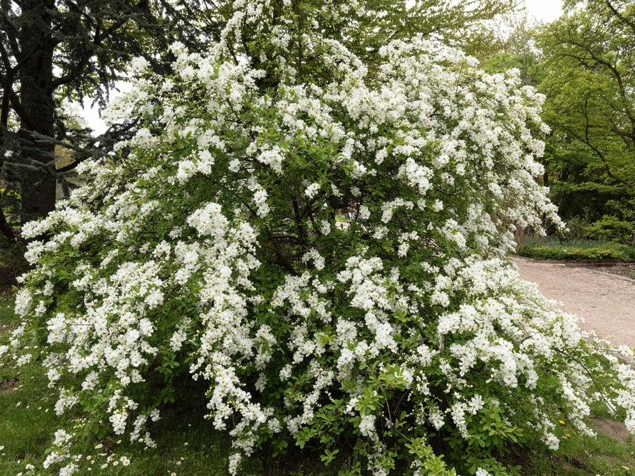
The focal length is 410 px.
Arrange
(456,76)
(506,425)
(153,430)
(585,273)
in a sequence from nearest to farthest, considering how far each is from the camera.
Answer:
(506,425), (153,430), (456,76), (585,273)

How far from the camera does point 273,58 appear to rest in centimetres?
521

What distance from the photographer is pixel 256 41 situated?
4.88 metres

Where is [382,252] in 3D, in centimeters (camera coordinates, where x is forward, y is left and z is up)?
(377, -60, -13)

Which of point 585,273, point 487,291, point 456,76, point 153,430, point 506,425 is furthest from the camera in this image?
point 585,273

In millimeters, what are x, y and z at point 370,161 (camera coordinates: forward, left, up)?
(3887, -500, 724)

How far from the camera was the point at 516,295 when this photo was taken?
3465mm

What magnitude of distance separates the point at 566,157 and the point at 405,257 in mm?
19532

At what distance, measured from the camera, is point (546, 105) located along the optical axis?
16275 millimetres

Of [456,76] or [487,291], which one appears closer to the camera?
[487,291]

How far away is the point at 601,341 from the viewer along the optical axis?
301 cm

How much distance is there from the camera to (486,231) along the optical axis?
4.47m

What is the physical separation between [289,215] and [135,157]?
1501 millimetres

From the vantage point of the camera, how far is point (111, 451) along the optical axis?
11.9ft

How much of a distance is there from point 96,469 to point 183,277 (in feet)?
6.07

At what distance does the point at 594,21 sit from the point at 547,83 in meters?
2.55

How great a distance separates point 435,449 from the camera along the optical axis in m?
3.44

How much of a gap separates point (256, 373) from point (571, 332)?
2.76m

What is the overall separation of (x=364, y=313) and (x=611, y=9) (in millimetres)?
17926

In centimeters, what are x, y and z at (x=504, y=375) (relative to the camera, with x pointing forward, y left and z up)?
(264, -120, -88)

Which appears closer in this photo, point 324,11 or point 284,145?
point 284,145

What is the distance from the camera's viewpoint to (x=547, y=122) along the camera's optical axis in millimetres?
16416

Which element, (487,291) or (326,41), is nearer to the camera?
(487,291)
